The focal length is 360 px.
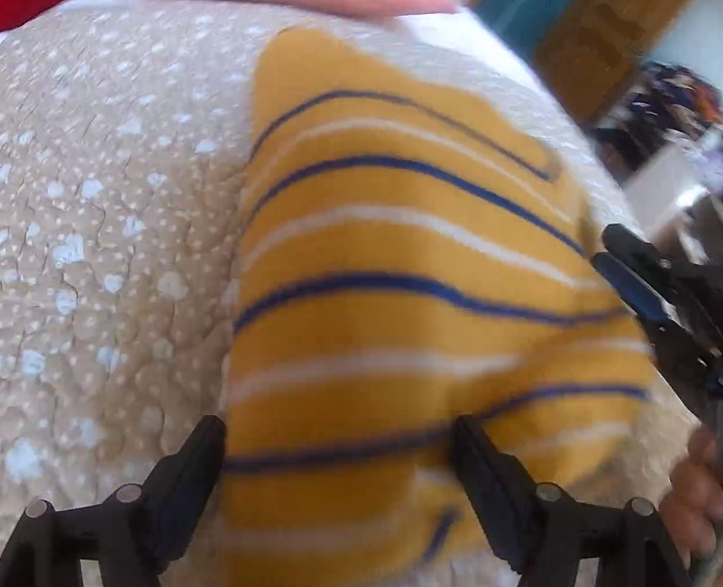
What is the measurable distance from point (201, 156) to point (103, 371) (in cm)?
13.0

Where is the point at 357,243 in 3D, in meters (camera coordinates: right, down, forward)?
(-0.001, -0.015, 0.104)

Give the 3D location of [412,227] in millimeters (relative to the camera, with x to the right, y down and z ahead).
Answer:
(16, -21, 110)

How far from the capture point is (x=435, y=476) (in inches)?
3.82

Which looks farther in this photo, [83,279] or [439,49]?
[439,49]

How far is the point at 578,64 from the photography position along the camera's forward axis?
1.862 meters

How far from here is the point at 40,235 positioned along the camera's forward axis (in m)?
0.123

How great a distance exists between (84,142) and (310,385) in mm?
209

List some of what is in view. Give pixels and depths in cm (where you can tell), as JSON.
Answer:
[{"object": "beige speckled bedspread", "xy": [55, 256], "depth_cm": 12.2}, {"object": "mustard-yellow knit garment", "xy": [401, 285], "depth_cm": 10.3}, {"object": "wooden door", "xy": [615, 14]}]

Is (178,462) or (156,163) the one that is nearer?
(178,462)

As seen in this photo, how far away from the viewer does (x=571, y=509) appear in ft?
0.199

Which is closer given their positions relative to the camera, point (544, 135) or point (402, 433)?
point (402, 433)

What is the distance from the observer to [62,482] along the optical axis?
0.083m

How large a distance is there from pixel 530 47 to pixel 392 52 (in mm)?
3085

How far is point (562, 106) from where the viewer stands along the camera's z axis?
2065 mm

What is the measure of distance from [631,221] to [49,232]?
0.604 metres

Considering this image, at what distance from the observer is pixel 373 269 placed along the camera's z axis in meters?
0.102

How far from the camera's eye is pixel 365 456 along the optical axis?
88 mm
